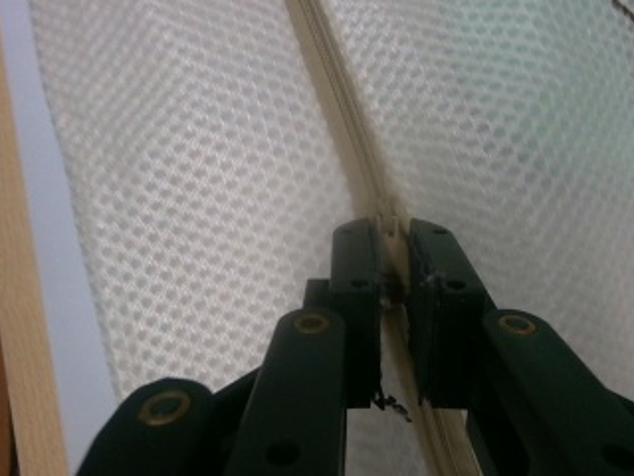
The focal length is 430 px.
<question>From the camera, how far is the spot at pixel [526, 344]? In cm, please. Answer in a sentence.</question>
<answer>The camera is 6.5 cm from the spot at pixel [526, 344].</answer>
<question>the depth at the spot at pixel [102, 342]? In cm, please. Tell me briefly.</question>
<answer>Depth: 13.3 cm.</answer>
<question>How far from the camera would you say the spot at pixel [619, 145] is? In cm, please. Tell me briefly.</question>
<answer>12.9 cm from the camera.</answer>
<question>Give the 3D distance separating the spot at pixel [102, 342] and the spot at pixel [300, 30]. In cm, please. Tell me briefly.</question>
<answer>~11.1 cm</answer>
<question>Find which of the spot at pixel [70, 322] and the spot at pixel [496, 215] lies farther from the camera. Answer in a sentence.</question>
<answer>That's the spot at pixel [70, 322].</answer>
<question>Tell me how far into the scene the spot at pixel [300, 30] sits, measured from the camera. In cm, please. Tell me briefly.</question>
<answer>Looks like 13.0 cm.</answer>
